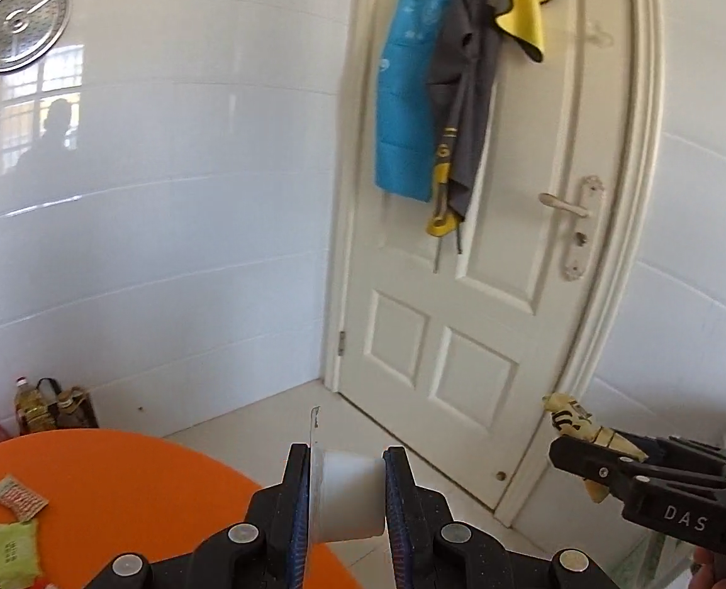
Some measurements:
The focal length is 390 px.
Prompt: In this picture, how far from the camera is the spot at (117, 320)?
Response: 102.4cm

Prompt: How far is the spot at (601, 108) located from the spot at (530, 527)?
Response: 116.3cm

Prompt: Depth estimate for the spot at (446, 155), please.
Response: 89.5cm

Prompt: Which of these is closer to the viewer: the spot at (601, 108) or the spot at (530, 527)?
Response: the spot at (601, 108)

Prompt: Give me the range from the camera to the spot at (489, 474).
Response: 110.3cm

